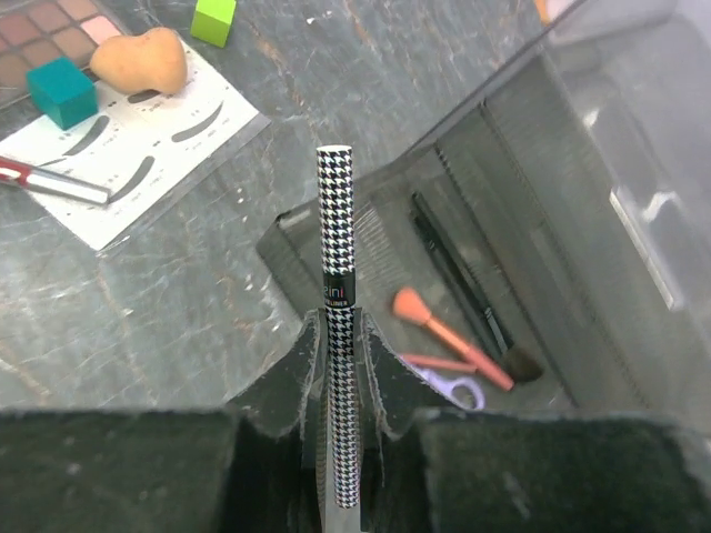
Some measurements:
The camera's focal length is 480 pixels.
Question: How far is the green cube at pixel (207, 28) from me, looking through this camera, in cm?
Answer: 34.0 centimeters

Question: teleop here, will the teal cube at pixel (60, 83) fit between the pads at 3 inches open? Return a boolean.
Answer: true

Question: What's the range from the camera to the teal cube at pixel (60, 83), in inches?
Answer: 10.6 inches

